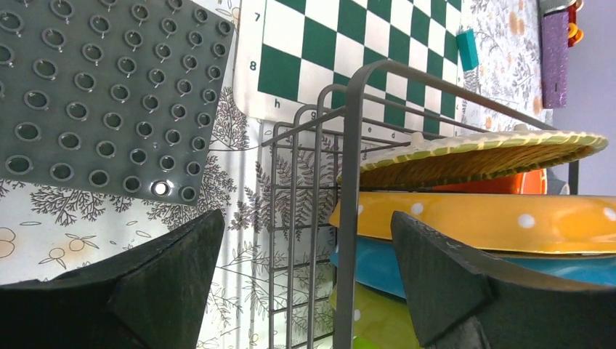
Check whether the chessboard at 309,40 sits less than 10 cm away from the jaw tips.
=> no
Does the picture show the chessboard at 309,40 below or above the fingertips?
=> above
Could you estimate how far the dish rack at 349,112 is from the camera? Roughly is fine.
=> 14 cm
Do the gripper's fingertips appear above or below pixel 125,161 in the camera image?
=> below
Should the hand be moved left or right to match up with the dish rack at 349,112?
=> right
